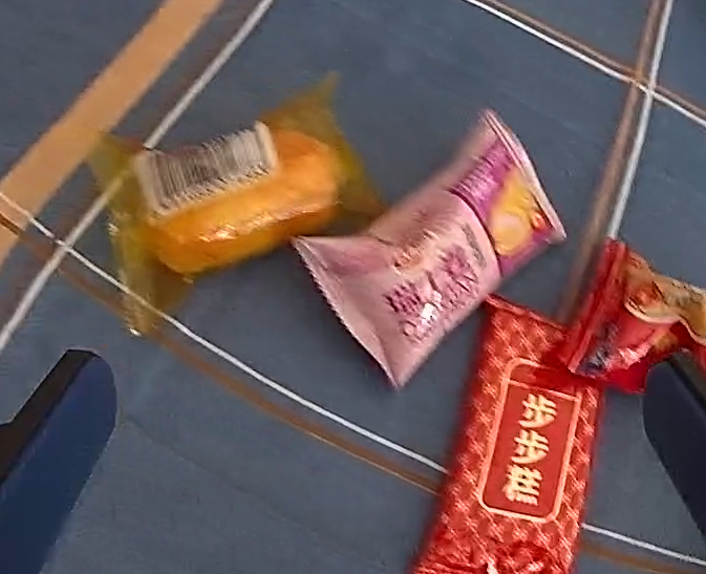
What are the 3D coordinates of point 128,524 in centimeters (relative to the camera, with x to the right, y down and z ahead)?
(-8.0, 8.8, 21.3)

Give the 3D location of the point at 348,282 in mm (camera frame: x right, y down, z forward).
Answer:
(-1, -1, 227)

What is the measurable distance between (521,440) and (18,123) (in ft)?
0.835

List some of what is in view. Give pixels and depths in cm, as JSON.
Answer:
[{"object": "orange cake pack", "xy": [227, 200], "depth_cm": 21.6}, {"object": "crinkled red pack", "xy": [667, 332], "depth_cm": 22.9}, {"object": "long red pack", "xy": [520, 468], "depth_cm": 23.1}, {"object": "pink pack", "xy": [442, 263], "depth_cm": 22.7}]

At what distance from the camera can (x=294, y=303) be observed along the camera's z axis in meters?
0.252

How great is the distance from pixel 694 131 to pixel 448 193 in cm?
17.6

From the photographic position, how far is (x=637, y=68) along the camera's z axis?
321 mm

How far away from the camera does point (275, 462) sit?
23.0cm

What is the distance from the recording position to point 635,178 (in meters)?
0.293

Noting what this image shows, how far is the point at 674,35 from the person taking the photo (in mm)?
339

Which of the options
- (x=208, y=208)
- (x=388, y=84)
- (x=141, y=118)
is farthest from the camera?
(x=388, y=84)

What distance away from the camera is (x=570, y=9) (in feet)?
1.087

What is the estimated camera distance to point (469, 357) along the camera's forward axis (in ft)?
0.831

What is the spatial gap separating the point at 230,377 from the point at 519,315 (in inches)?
4.61

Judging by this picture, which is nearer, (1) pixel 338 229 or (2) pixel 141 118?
(1) pixel 338 229

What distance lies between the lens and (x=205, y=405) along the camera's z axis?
233 millimetres

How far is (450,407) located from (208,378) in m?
0.092

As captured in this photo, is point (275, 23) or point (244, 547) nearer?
point (244, 547)
